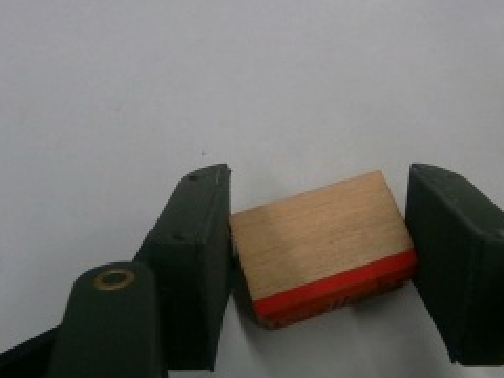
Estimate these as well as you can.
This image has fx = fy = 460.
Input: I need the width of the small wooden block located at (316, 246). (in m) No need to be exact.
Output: 0.03 m
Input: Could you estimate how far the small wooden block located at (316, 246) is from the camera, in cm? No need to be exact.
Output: 9 cm
